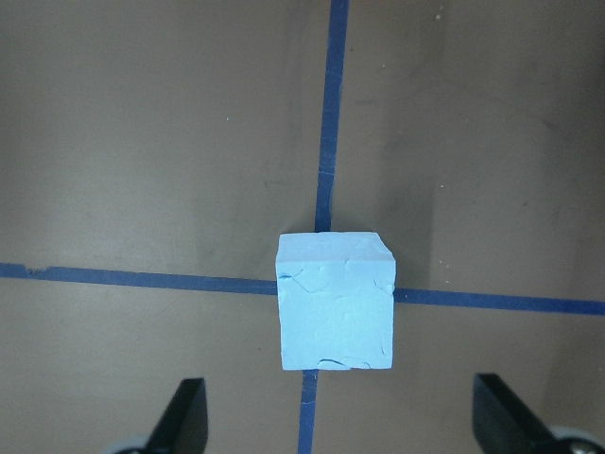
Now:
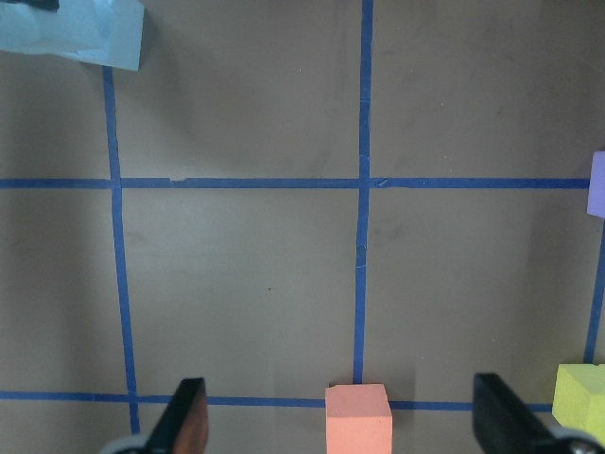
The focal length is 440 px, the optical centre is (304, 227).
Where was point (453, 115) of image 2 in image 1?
[456, 203]
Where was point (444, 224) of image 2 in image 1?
[431, 352]
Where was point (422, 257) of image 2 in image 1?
[395, 394]
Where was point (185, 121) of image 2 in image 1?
[47, 183]
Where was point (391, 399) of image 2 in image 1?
out of view
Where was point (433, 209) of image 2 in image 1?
[416, 331]
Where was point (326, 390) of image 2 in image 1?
out of view
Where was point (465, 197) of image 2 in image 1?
[464, 317]
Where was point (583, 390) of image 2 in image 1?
out of view
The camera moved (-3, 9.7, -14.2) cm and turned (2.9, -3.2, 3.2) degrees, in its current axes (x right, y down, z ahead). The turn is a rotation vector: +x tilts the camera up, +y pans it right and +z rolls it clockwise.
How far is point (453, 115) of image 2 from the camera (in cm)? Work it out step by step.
Match in image 1: (456, 203)
Lens distortion: small
Without the rotation = (456, 203) rotated by (-2.9, 3.2, -3.2) degrees = (483, 216)
Parallax in y = 216 - 115 = 101 px
Pixels from centre = 216 - 227 = -11 px
Depth = (focal length * move down - pixels from centre * move ahead) / parallax = (440 * 9.7 - (-11) * (-14.2)) / 101 = (4268 - 156.2) / 101 = 4111.8 / 101 = 40.7 cm
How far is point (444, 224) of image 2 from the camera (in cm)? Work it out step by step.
Match in image 1: (431, 352)
Lens distortion: small
Without the rotation = (431, 352) rotated by (-2.9, 3.2, -3.2) degrees = (468, 371)
Parallax in y = 371 - 224 = 147 px
Pixels from centre = 371 - 227 = 144 px
Depth = (focal length * move down - pixels from centre * move ahead) / parallax = (440 * 9.7 - 144 * (-14.2)) / 147 = (4268 - (-2044.8)) / 147 = 6312.8 / 147 = 42.9 cm
